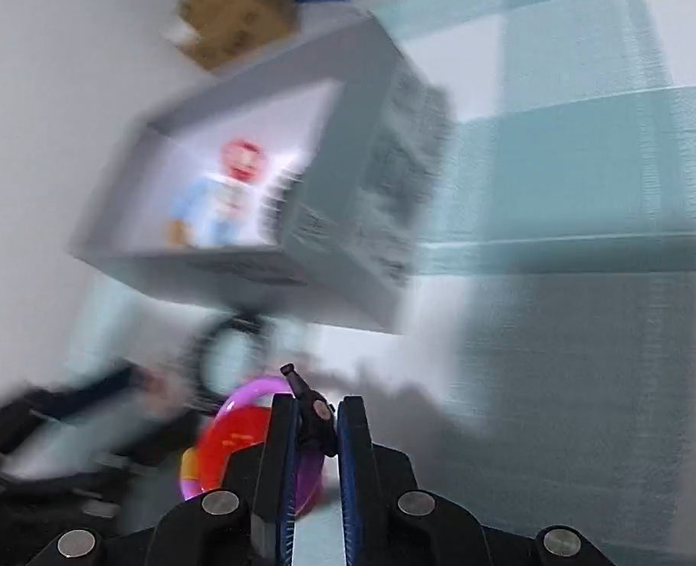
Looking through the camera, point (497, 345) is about 14.1 centimetres away.
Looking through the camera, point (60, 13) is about 85.1 centimetres away.
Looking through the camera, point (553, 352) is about 12.8 centimetres away.
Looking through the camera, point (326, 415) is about 11.8 centimetres away.
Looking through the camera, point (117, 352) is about 28.4 centimetres away.
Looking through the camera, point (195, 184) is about 30.3 centimetres away.
